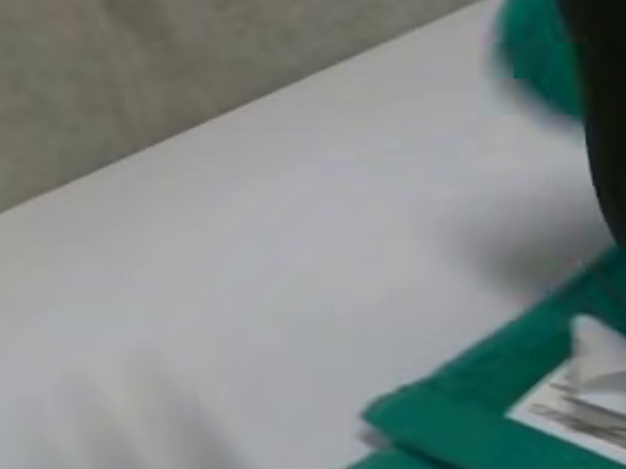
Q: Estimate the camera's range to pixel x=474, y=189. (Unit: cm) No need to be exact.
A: 48 centimeters
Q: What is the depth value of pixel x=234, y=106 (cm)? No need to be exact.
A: 73 centimeters
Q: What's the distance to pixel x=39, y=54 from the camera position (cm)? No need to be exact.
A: 64 centimeters
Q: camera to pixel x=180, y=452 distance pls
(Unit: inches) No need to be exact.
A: 13 inches
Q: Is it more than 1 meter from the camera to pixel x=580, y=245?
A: No
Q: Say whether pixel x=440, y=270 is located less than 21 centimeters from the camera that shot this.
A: No
